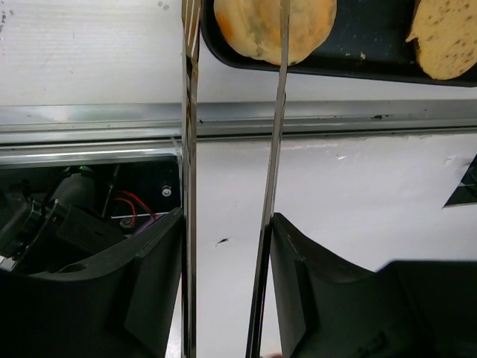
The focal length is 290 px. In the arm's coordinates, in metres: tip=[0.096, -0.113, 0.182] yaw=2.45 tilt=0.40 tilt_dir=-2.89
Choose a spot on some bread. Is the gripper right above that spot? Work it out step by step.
Bread: at (249, 22)
Spot straight below the gripper: (192, 107)
Offset right in the image ~ 0.043 m
Offset up in the image ~ 0.078 m
Image right, in the arm's axes = (cos(yaw), sin(yaw)) = (cos(2.45), sin(2.45)) = (-0.770, 0.638)
Image up, in the arm's axes = (-sin(yaw), cos(yaw)) = (-0.638, -0.770)
Move = offset right * image right + offset up * image up = 0.043 * (-0.770, 0.638) + 0.078 * (-0.638, -0.770) = (-0.083, -0.033) m
New position = tip + move = (0.096, -0.113) + (-0.083, -0.033) = (0.013, -0.146) m
Distance to move = sqrt((-0.083)**2 + (-0.033)**2) = 0.089 m
Lined up (within 0.02 m)? 0.089 >= 0.02, so no
